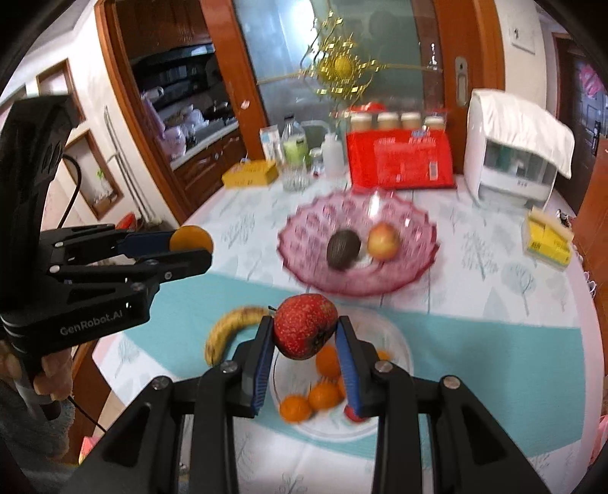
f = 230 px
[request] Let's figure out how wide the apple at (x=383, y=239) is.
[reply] 2.2 in
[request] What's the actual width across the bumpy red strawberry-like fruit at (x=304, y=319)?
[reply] 1.3 in
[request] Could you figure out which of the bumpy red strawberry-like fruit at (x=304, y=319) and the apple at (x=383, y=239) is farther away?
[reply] The apple
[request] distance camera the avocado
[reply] 15.4 in
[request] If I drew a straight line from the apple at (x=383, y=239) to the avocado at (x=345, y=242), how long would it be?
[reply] 2.6 in
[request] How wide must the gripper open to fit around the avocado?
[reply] 2.2 in
